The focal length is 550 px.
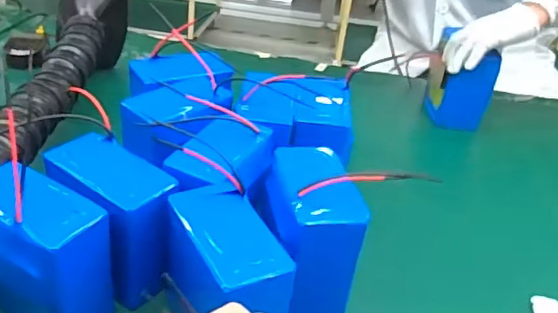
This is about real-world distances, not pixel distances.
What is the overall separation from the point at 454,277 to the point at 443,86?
0.427m

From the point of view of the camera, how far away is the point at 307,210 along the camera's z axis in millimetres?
558

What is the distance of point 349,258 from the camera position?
586 millimetres

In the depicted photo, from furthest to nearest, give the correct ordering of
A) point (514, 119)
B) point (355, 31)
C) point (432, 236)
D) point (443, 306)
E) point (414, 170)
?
point (355, 31) → point (514, 119) → point (414, 170) → point (432, 236) → point (443, 306)

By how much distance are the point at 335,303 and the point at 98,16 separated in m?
0.674

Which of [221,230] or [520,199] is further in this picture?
[520,199]

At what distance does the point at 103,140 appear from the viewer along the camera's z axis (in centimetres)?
59.8

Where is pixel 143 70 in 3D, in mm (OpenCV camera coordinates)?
(-199, -126, 790)

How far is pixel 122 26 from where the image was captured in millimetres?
1025

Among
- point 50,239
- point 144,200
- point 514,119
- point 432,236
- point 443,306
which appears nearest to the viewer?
point 50,239

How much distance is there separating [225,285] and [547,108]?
36.92 inches

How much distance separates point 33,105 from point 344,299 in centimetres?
46.8

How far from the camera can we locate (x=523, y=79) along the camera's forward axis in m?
1.293

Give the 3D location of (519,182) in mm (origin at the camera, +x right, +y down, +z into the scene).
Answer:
(368, 41, 896)

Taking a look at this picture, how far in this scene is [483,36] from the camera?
931 mm

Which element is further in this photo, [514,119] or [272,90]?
[514,119]

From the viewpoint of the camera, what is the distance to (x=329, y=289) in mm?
602

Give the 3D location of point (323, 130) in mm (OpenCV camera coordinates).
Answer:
(56, -34, 724)

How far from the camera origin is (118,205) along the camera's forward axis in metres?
0.525

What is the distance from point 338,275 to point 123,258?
0.226 metres

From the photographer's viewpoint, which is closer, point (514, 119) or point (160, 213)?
point (160, 213)

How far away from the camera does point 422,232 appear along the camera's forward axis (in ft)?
2.533

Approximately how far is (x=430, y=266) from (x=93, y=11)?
70.3cm
